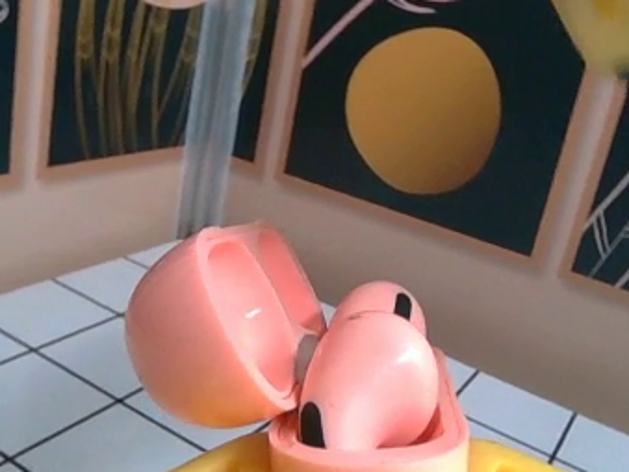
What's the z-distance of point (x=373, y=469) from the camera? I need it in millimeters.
I'd estimate 68 mm.
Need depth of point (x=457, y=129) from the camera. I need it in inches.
Roughly 30.3 in from the viewpoint.
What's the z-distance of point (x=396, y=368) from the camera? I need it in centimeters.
The depth is 7.3 cm.
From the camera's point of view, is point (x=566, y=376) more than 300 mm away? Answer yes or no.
yes
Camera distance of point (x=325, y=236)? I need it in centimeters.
87.2 cm, roughly.
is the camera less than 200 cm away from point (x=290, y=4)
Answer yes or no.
yes
